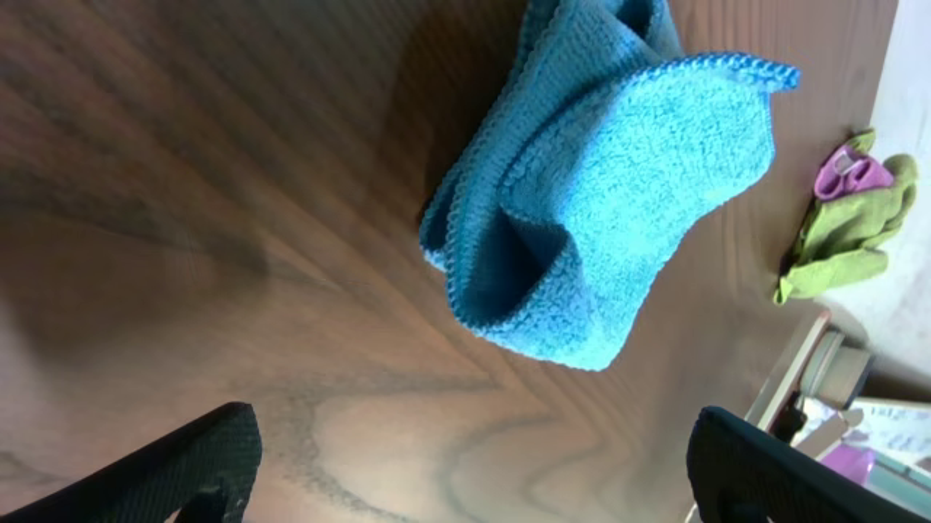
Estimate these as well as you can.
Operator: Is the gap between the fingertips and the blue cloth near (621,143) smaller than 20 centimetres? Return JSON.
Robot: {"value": true}
